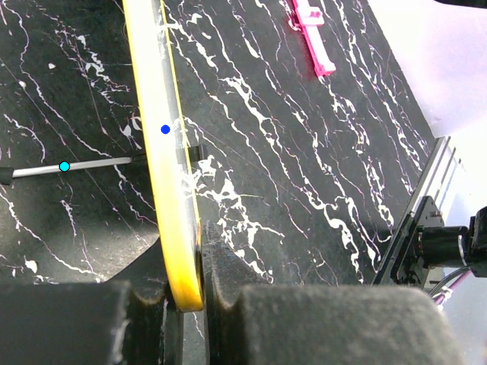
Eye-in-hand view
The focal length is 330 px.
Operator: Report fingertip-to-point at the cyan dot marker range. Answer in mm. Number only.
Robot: 134
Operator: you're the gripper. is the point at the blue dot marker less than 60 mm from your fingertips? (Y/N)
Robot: N
